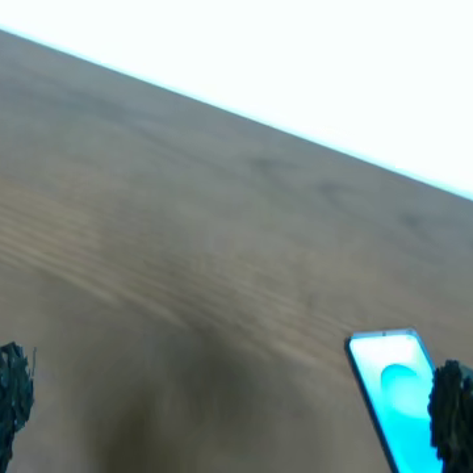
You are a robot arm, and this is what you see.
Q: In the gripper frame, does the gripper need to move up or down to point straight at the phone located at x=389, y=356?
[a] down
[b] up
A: a
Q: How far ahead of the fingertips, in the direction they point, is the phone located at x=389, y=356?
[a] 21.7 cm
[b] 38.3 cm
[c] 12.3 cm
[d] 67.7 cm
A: a
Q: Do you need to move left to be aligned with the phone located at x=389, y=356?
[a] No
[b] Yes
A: a
